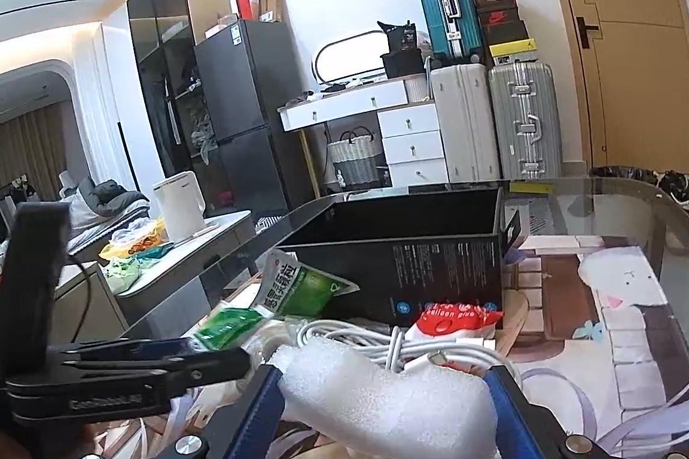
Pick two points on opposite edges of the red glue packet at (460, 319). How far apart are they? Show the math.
Physical size ~ 5.6 cm
Edges: (418, 319), (499, 319)
Size in the image = 499 - 418 = 81 px
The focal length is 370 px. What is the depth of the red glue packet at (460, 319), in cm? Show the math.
Depth = focal length * physical size / size in the image = 370 * 5.6 / 81 = 25.6 cm
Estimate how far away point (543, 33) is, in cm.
176.8
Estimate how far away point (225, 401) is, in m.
0.242
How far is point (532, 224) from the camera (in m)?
0.443
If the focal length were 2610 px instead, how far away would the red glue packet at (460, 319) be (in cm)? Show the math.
Depth = focal length * physical size / size in the image = 2610 * 5.6 / 81 = 180.4 cm
